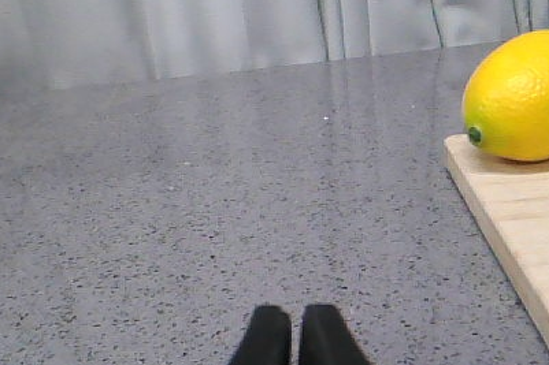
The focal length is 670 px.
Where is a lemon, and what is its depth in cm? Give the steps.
Location: (538, 96)
Endpoints: (538, 30), (538, 161)
Size in the image = 161 − 30 = 131 px
Actual size ≈ 7.1 cm
Distance = focal length × actual size ÷ size in the image = 670 × 7.1 ÷ 131 = 36.3 cm
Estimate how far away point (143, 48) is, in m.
0.740
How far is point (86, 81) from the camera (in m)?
0.739
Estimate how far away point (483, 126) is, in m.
0.350
